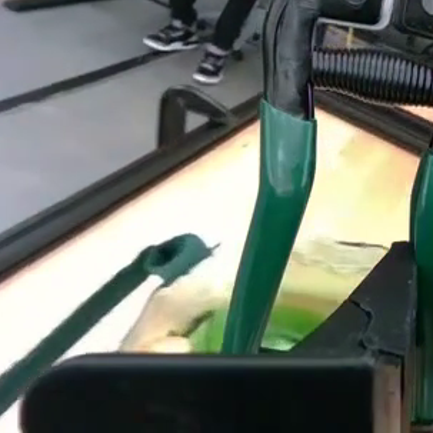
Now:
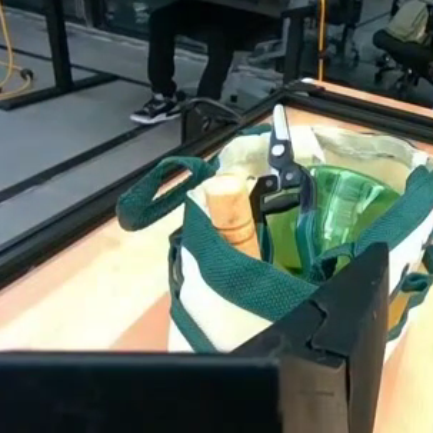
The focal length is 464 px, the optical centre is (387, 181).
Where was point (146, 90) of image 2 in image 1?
[165, 13]
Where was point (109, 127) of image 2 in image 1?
[120, 48]
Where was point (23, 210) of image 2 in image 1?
[15, 129]
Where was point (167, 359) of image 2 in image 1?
on the gripper
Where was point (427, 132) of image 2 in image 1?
out of view
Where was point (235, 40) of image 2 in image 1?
out of view
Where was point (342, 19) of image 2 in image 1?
out of view
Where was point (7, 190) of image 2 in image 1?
[1, 103]
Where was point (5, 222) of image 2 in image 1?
out of view
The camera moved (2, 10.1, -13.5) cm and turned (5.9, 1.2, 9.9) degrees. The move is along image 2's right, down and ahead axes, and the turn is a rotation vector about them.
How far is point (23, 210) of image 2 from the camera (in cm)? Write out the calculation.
In image 1: (15, 129)
Lens distortion: too large to triangulate
Depth ≈ 172.5 cm
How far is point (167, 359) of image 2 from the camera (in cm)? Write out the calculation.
In image 1: it moves with the camera, so can't triangulate
Depth ≈ 3.5 cm
